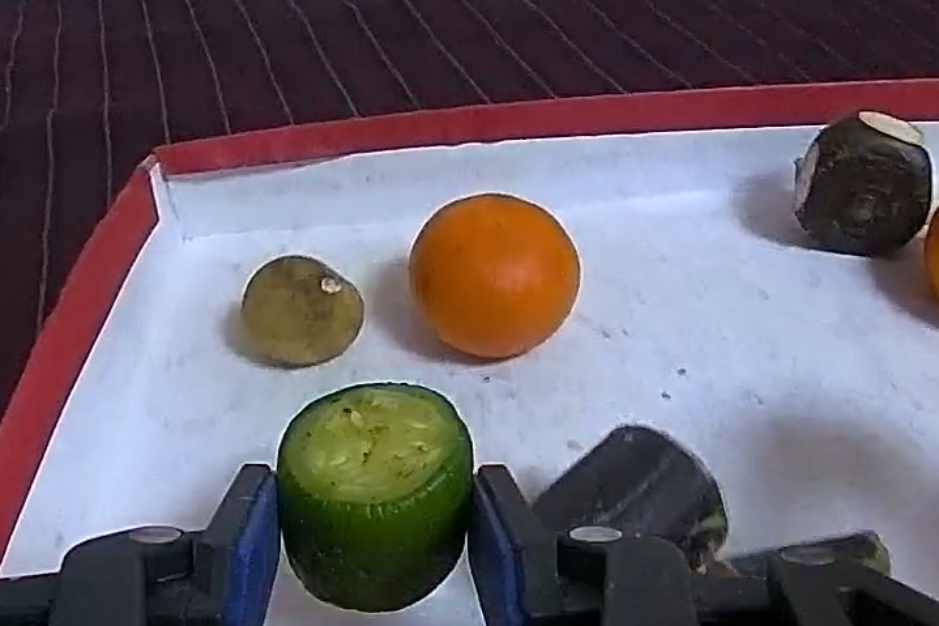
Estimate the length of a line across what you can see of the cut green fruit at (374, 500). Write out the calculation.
Real span ≈ 3.6 cm
Endpoints: (374, 384), (374, 610)
Span in the image = 610 − 384 = 226 px
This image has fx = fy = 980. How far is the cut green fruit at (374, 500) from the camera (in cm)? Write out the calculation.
Depth = focal length × real span ÷ span in the image = 980 × 3.6 ÷ 226 = 15.6 cm
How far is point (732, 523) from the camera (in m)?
0.20
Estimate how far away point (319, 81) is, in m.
0.40
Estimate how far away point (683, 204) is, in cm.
29.1
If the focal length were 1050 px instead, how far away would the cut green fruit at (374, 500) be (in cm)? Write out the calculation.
Depth = focal length × real span ÷ span in the image = 1050 × 3.6 ÷ 226 = 16.7 cm
